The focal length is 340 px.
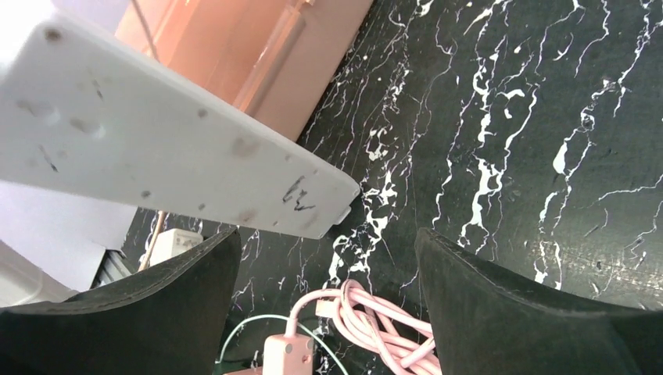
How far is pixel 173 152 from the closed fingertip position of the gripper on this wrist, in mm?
129

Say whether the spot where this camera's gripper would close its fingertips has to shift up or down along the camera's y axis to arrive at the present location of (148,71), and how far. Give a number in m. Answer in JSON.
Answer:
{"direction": "up", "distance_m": 0.084}

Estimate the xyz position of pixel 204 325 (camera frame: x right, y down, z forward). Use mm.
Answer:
(-40, 42, 105)

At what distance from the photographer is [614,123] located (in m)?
0.261

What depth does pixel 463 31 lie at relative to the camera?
37.0cm

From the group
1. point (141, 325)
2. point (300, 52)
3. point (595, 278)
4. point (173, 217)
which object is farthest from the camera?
point (173, 217)

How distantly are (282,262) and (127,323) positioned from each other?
1.229 ft

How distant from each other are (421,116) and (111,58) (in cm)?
29.1

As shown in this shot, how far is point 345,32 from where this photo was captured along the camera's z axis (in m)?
0.451

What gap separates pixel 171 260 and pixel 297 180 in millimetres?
196

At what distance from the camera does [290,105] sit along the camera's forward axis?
43.8 centimetres

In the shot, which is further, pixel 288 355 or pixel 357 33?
pixel 357 33

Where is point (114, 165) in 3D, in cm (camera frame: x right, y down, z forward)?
(-13.1, -1.5, 20.2)

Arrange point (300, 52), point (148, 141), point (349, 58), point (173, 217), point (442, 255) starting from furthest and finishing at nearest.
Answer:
1. point (173, 217)
2. point (349, 58)
3. point (300, 52)
4. point (148, 141)
5. point (442, 255)

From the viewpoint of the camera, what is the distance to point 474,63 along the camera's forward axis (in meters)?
0.350

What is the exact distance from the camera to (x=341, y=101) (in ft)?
1.494

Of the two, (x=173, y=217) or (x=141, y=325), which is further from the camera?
(x=173, y=217)

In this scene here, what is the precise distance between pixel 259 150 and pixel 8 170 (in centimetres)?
13.9

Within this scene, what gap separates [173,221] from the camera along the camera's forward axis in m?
0.636

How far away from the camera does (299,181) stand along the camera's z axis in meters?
0.298

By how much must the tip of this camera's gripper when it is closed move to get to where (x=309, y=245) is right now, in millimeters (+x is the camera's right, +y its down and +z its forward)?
(-25, 48, 265)

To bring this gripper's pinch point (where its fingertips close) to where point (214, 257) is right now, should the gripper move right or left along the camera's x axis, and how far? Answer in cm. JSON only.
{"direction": "left", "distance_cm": 3.8}

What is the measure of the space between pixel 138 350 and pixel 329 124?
407mm

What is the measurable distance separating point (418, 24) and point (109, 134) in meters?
0.364

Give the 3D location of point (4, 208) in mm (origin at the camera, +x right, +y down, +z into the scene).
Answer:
(-613, 32, 627)

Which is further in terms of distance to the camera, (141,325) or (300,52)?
(300,52)

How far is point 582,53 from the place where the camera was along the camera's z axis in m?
0.290
